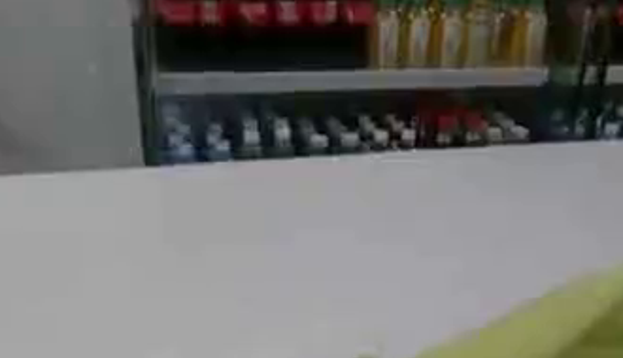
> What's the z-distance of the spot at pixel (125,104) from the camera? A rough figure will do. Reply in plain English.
Its depth is about 6 ft.
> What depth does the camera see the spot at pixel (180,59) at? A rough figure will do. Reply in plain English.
4 ft or so.
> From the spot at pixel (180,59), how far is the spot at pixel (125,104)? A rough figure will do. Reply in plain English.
They're about 2 ft apart.
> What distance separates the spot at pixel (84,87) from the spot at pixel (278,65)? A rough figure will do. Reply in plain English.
Best guess: 2 ft.
